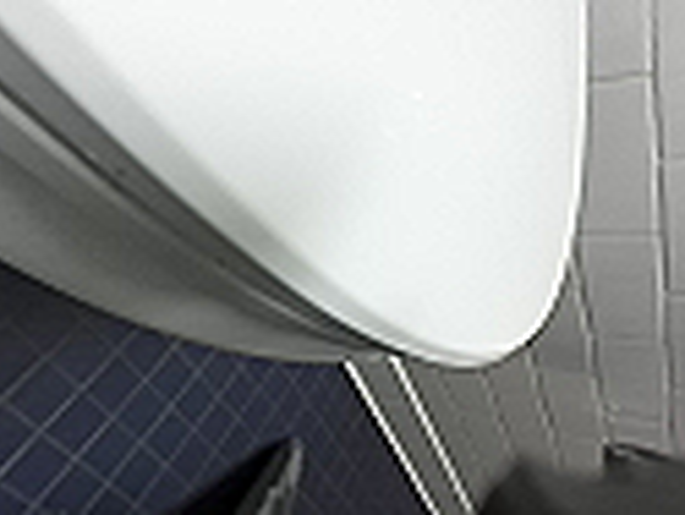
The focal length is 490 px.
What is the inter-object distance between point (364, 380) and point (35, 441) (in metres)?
0.557

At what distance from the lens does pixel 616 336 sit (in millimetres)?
564

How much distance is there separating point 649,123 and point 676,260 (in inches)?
5.82

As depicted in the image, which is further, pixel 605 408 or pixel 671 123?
pixel 605 408

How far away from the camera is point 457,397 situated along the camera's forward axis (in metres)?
0.821

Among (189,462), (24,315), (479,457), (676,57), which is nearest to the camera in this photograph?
(676,57)

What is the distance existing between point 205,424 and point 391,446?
516 mm

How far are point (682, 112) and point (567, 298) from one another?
0.246 metres

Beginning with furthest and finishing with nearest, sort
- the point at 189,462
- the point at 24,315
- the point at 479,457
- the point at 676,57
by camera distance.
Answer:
the point at 479,457 → the point at 189,462 → the point at 24,315 → the point at 676,57

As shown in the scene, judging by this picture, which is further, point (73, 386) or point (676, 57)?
point (73, 386)

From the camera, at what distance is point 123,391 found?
1.859ft

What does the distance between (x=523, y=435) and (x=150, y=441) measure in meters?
0.577

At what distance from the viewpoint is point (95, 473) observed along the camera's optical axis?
53.8 cm

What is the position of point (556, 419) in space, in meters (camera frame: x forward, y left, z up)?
(0.726, -0.323, -0.245)

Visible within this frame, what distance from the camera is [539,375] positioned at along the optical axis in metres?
0.679

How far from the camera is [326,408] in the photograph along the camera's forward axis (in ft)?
2.837

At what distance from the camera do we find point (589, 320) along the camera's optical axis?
0.568 m

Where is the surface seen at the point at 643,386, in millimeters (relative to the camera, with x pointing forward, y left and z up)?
(592, -373, -160)

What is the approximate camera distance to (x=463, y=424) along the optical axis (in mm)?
872

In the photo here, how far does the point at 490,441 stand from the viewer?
2.838 feet

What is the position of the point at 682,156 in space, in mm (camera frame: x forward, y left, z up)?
(402, -283, 85)

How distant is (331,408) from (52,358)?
492 millimetres
